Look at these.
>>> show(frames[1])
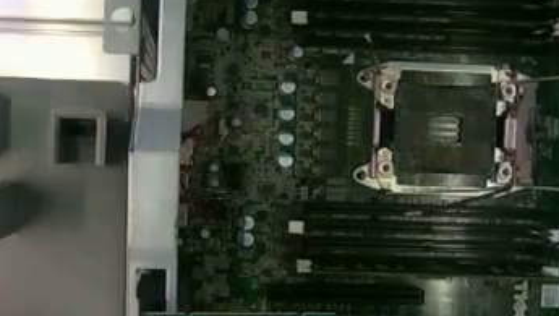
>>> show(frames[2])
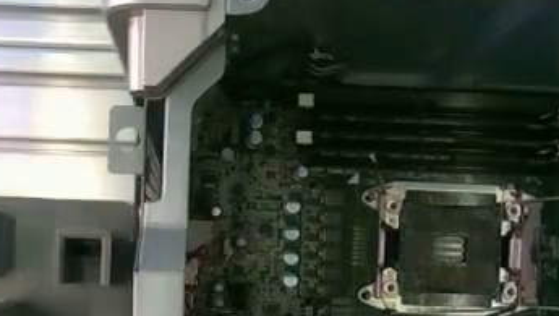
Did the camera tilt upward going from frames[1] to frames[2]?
Yes.
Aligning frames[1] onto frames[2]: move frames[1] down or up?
Down.
